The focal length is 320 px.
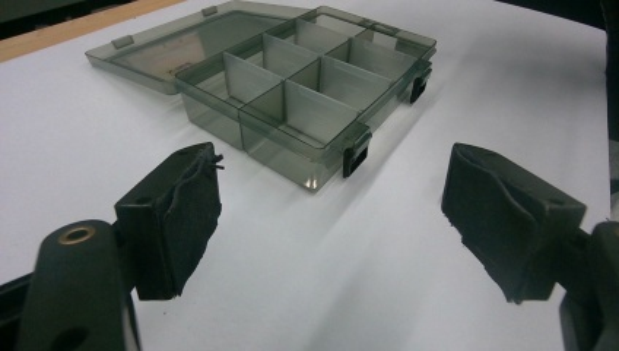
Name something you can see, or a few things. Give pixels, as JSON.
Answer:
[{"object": "box", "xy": [307, 139]}]

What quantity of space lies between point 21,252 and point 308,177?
0.545ft

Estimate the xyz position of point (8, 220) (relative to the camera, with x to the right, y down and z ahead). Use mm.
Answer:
(-177, 26, 185)

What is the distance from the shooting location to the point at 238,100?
0.28 m

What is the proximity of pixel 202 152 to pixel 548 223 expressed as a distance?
0.09 metres

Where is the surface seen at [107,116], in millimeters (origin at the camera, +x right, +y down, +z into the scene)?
(-165, -48, 257)

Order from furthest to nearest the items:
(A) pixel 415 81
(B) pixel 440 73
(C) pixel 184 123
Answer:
(B) pixel 440 73 → (A) pixel 415 81 → (C) pixel 184 123

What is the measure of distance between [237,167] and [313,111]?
0.224 ft

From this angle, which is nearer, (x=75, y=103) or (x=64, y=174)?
(x=64, y=174)

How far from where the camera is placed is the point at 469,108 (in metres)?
0.30

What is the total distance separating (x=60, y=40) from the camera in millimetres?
368

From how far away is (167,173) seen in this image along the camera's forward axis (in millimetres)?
81

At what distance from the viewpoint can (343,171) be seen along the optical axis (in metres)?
0.21

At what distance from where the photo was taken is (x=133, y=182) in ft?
0.69

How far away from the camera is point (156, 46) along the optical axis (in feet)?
1.12

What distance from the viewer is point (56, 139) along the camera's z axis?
23.4 centimetres

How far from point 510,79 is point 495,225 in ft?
1.09

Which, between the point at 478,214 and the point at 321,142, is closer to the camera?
the point at 478,214
